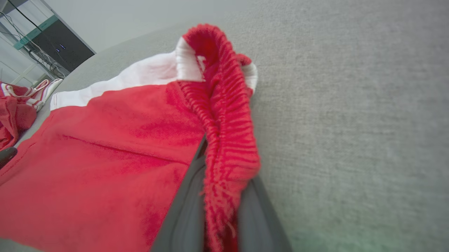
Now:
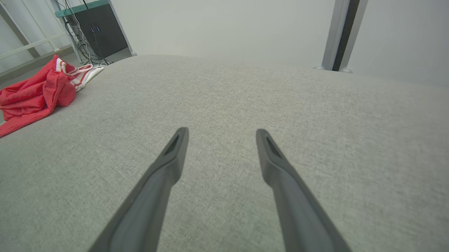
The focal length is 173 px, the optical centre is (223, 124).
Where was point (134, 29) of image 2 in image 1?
[89, 31]
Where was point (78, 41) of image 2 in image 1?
[49, 66]
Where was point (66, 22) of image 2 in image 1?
[29, 51]
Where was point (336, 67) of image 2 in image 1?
out of view
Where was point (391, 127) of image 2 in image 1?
[353, 17]
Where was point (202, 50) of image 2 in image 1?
[162, 27]
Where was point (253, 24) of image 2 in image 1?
out of view
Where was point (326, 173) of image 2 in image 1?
[271, 96]
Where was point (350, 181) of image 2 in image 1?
[302, 95]
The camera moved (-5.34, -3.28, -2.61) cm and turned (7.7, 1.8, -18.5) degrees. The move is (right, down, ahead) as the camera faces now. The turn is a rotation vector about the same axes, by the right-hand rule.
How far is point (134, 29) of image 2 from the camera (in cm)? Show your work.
In image 1: (89, 31)
Lens distortion: too large to triangulate
Depth ≈ 88.2 cm
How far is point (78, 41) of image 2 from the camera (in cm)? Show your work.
In image 1: (49, 66)
Lens distortion: too large to triangulate
Depth ≈ 153.1 cm
